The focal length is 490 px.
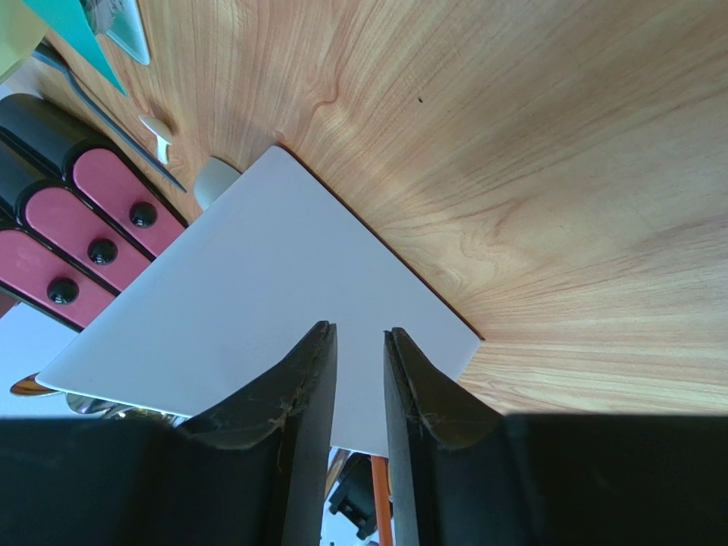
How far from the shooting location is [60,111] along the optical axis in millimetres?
548

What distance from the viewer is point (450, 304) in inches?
9.47

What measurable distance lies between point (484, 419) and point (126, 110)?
376mm

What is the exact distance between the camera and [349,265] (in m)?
0.225

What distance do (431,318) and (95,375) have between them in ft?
0.479

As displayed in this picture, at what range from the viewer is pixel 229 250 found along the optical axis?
0.677 feet

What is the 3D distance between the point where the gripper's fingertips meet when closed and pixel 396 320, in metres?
0.084

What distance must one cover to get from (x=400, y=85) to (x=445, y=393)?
85 mm

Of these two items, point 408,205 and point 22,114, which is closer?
point 408,205

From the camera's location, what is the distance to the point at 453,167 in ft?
0.481

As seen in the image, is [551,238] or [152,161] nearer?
[551,238]

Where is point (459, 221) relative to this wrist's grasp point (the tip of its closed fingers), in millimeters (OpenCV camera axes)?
(35, -35, 21)

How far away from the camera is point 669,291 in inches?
5.00

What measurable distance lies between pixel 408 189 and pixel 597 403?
0.132 metres

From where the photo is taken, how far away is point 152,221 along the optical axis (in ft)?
1.854

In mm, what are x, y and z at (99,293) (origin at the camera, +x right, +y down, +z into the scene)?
(-312, 24, 572)

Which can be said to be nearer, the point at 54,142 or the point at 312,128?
the point at 312,128

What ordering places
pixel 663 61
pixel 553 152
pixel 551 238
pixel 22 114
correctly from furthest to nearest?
pixel 22 114 → pixel 551 238 → pixel 553 152 → pixel 663 61

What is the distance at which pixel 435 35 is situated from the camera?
110 millimetres

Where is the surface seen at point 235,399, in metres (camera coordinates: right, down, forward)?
(-0.023, 0.022, 0.086)

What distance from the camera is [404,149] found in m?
0.157

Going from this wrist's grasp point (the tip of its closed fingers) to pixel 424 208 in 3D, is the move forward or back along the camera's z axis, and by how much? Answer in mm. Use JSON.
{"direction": "forward", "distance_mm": 30}

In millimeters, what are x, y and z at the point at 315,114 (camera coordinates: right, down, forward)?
(-17, -57, 176)

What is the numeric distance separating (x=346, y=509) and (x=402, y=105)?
58.7 centimetres

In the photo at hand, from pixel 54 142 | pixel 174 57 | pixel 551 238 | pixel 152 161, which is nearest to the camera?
pixel 551 238

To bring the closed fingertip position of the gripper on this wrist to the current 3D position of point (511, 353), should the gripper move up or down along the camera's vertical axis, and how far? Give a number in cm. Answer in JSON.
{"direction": "down", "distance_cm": 2.3}

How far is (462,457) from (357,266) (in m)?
0.184
